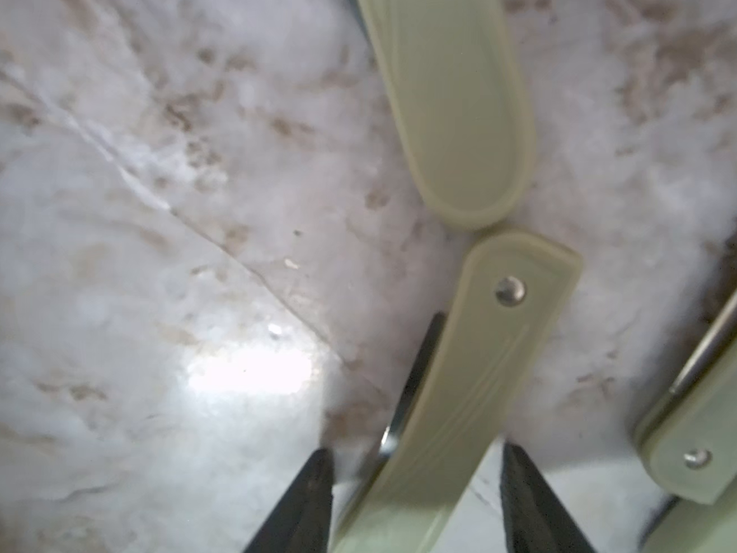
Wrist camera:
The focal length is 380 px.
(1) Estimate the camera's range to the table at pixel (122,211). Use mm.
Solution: About 83 mm from the camera.
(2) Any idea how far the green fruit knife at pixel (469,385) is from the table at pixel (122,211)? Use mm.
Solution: roughly 78 mm
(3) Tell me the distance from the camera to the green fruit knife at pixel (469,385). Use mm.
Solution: 78 mm.
